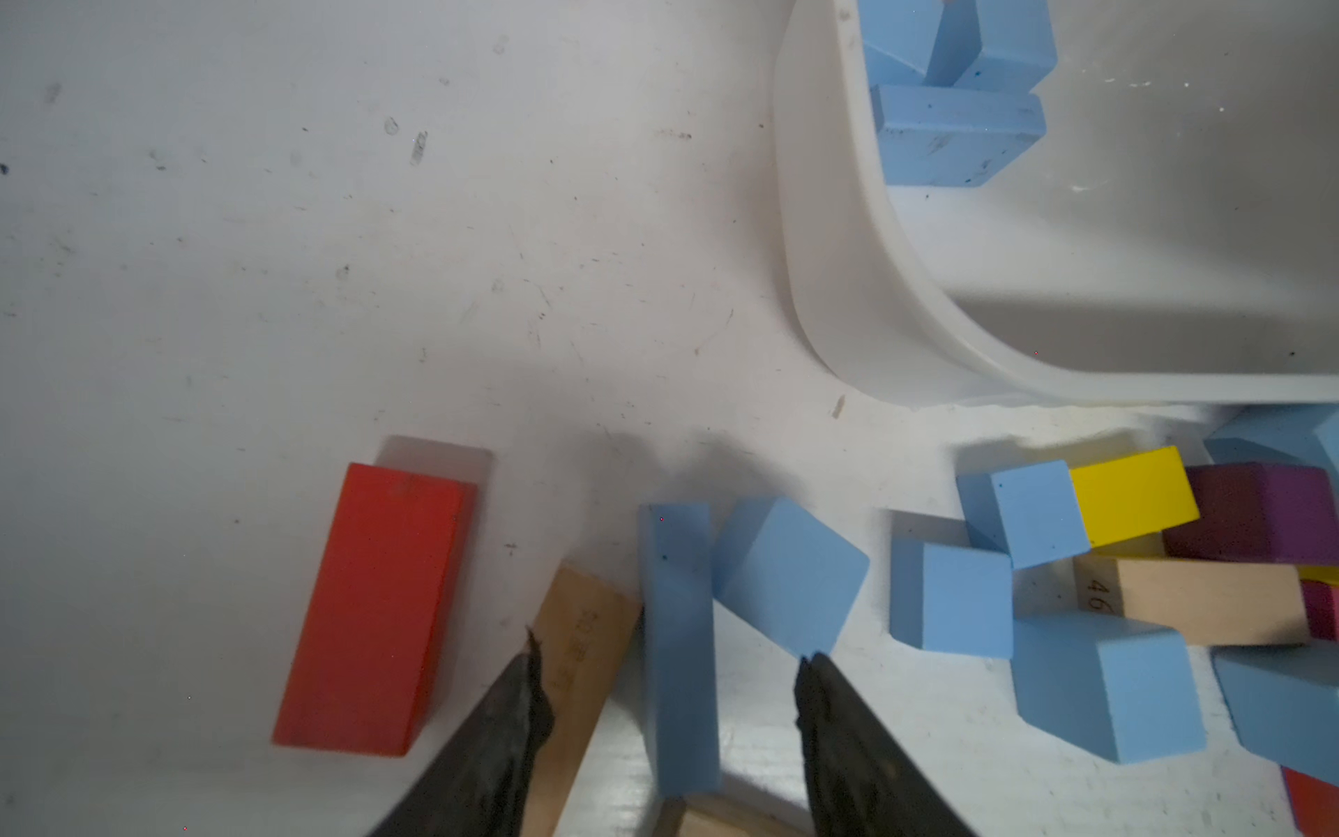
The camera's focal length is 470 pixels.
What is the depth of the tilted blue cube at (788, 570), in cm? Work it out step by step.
True span ≈ 2.9 cm
Edges: (750, 624), (823, 524)
Span in pixels = √((823 - 750)² + (624 - 524)²) = 124 px
Distance = focal length · true span / span in pixels = 470 · 2.9 / 124 = 11.0 cm
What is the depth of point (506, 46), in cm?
16.2
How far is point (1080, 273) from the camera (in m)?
0.185
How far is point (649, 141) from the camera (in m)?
0.165
